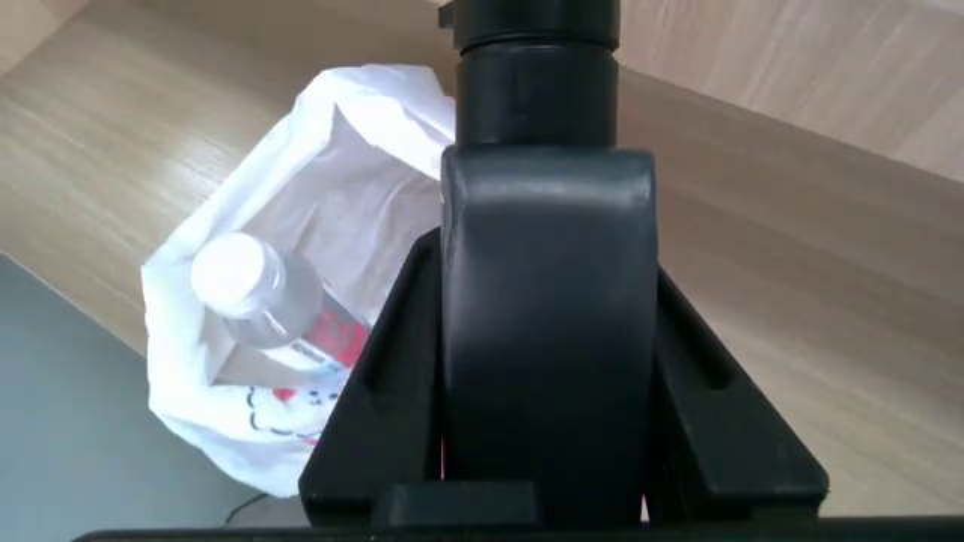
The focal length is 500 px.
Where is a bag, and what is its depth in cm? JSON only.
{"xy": [329, 193], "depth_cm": 46.3}
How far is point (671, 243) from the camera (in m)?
0.44
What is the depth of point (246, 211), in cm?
42.8
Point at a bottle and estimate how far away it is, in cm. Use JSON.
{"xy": [256, 285], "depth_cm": 24.4}
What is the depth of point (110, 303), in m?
0.46
